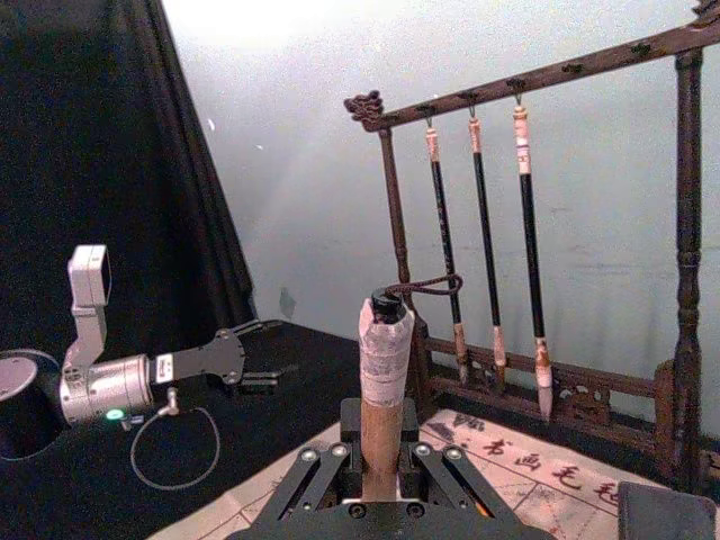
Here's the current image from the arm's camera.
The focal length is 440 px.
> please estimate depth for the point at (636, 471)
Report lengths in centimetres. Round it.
38 cm
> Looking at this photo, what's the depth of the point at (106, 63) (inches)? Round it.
36 in
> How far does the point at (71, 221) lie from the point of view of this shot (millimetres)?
876 mm
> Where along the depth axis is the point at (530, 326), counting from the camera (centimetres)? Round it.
53 cm
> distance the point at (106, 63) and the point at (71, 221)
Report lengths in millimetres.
340 mm
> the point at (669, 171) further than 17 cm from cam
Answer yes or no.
yes
